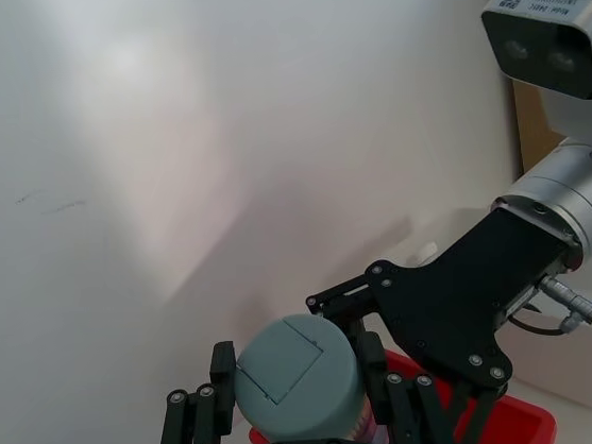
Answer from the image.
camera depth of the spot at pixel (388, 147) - 69.4cm
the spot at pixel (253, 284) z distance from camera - 55.3cm
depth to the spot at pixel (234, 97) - 51.4cm
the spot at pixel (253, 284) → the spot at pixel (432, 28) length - 54.1cm
